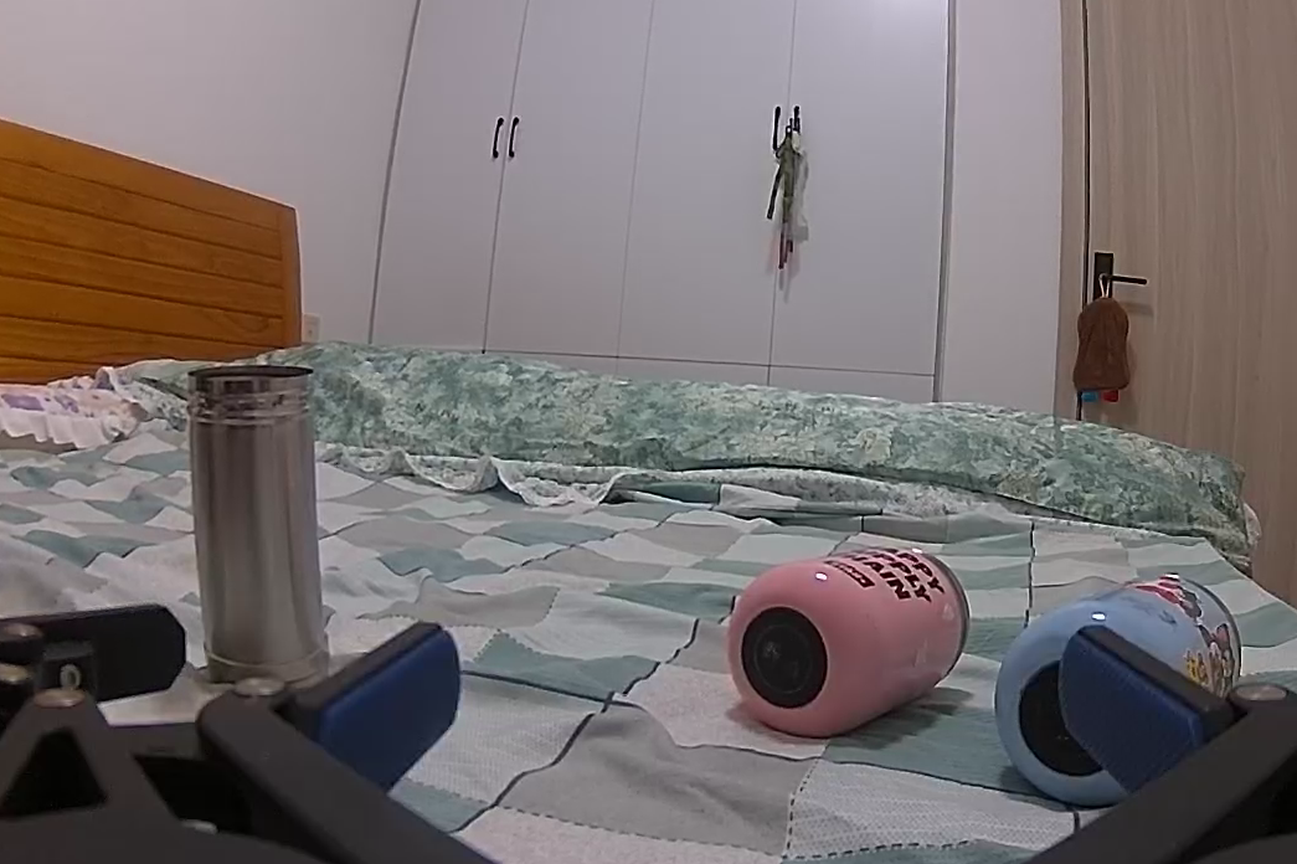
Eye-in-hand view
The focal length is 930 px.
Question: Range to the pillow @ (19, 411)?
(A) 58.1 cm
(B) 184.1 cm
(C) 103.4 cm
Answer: (C) 103.4 cm

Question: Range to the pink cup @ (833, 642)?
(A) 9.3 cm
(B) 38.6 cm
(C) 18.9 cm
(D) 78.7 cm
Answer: (B) 38.6 cm

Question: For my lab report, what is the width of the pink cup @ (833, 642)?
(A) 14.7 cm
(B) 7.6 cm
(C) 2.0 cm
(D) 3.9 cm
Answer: (B) 7.6 cm

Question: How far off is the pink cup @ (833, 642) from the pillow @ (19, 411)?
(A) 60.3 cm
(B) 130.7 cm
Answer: (B) 130.7 cm

